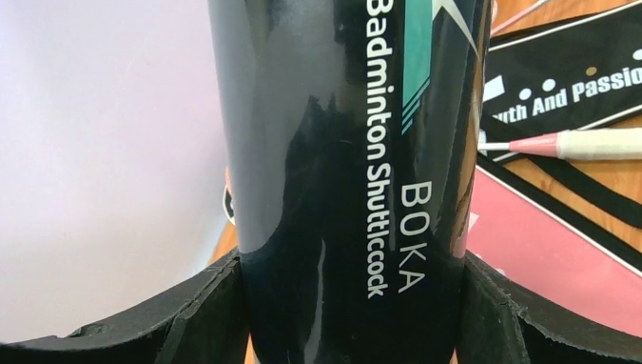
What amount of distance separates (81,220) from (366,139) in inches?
24.08

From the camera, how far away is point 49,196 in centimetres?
57.3

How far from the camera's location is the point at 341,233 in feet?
0.322

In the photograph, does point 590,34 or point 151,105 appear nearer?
point 590,34

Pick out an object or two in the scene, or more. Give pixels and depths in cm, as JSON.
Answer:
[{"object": "tube", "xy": [346, 163], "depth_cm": 9.3}]

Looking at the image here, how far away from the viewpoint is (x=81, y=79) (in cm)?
59.9

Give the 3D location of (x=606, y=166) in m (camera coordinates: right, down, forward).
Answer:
(0.246, -0.014, 0.333)

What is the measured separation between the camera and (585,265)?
0.287 metres

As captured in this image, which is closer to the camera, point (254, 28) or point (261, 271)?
point (254, 28)

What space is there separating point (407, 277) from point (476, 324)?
2.7 cm

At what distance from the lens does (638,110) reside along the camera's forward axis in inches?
12.80

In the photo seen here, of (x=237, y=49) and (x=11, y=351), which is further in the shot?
(x=237, y=49)

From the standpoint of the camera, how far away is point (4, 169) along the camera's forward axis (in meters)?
0.545

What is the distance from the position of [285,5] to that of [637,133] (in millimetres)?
339

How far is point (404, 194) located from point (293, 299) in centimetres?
4.1

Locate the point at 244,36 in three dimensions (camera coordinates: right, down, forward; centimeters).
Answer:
(-1.7, -3.2, 9.5)

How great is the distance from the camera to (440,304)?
0.362 ft

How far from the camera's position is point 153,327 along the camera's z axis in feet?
0.254
